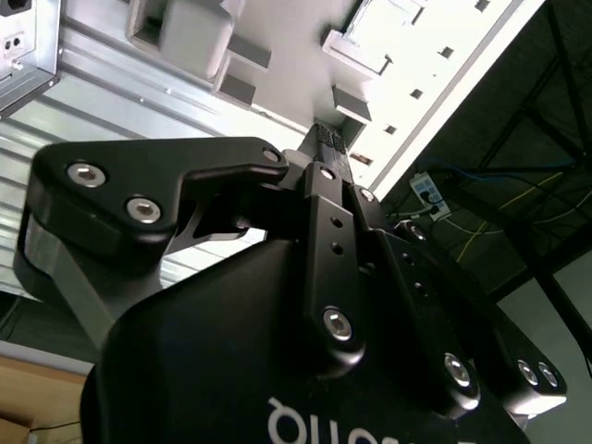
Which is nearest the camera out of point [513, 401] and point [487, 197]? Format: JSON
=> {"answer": "point [513, 401]"}
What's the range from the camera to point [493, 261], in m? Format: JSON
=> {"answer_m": 1.612}
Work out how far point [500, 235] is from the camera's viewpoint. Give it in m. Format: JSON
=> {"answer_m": 1.507}
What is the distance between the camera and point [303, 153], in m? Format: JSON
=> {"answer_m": 0.161}
